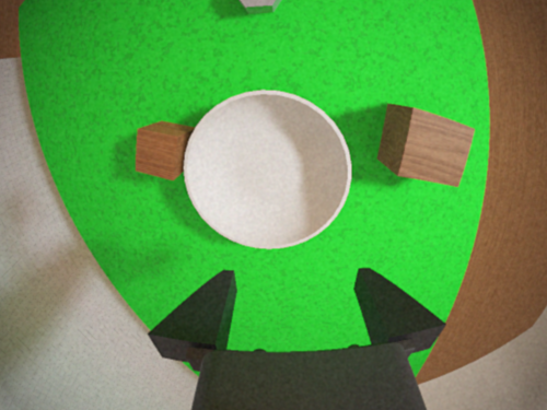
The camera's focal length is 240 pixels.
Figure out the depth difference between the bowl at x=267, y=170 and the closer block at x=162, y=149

49 millimetres

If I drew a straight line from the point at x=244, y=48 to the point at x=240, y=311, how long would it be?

342 millimetres

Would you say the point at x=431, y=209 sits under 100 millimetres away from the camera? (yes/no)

No

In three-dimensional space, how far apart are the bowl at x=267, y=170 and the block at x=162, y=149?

101 millimetres

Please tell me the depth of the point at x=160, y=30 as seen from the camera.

170 millimetres

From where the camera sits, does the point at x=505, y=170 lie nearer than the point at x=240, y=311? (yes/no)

No

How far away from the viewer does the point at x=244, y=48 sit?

181 millimetres

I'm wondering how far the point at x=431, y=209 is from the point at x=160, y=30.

359 millimetres

